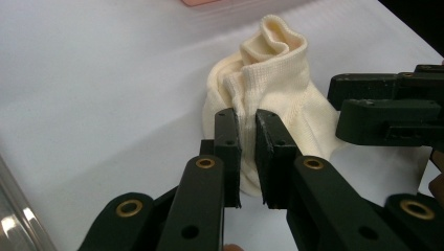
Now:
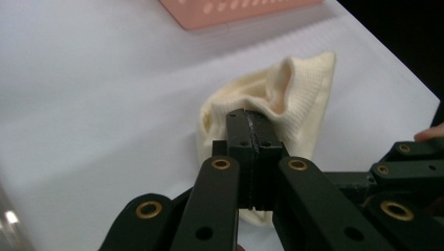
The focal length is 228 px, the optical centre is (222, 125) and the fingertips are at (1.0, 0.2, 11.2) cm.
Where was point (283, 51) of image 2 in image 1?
[290, 26]
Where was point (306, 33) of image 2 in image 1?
[314, 7]
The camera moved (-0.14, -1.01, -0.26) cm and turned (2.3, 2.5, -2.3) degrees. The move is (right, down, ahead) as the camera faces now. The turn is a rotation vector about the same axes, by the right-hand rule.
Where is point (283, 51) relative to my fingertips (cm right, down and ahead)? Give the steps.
Same point in image 1: (290, 26)
Lens distortion: small
Corrected for the turn = (290, 26) rotated by (-2.3, -2.5, 2.3) degrees = (282, 40)
Shift in y = 40 - 51 = -11 px
Pixels from centre = 40 - 125 = -85 px
Depth = (focal length * move down - pixels from centre * move ahead) / shift = (228 * (-1.01) - (-85) * (-0.26)) / (-11) = (-230.28 - 22.1) / (-11) = -252.38 / (-11) = 22.9 cm
Right of the camera = (x - centre x) * depth / focal length = (283 - 222) * 22.9 / 228 = 6.1 cm
Down from the camera = (y - centre y) * depth / focal length = (51 - 125) * 22.9 / 228 = -7.4 cm
Offset = (right, down, depth) - fingertips = (6.1, -7.4, 22.9) - (1.0, 0.2, 11.2) = (5.1, -7.6, 11.7) cm
If I closed now, would that point be between the fingertips? no
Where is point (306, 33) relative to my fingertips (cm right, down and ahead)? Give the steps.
Same point in image 1: (314, 7)
Lens distortion: small
Corrected for the turn = (314, 7) rotated by (-2.3, -2.5, 2.3) degrees = (305, 24)
Shift in y = 24 - 33 = -9 px, too small to triangulate
Estimated depth: about 26.0 cm
Right of the camera = (x - centre x) * depth / focal length = (306 - 222) * 26.0 / 228 = 9.6 cm
Down from the camera = (y - centre y) * depth / focal length = (33 - 125) * 26.0 / 228 = -10.5 cm
Offset = (right, down, depth) - fingertips = (9.6, -10.5, 26.0) - (1.0, 0.2, 11.2) = (8.6, -10.7, 14.8) cm
If I closed now, would that point be between the fingertips? no
